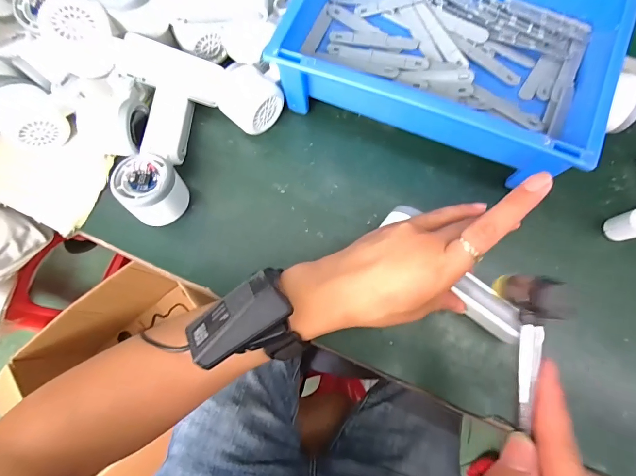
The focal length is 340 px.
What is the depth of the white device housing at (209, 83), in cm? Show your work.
Edge pixels: (115, 39), (278, 117)
Real size ≈ 19.5 cm
Size in the image = sqrt((278 - 115)^2 + (117 - 39)^2) = 181 px
Depth = focal length * real size / size in the image = 340 * 19.5 / 181 = 36.6 cm
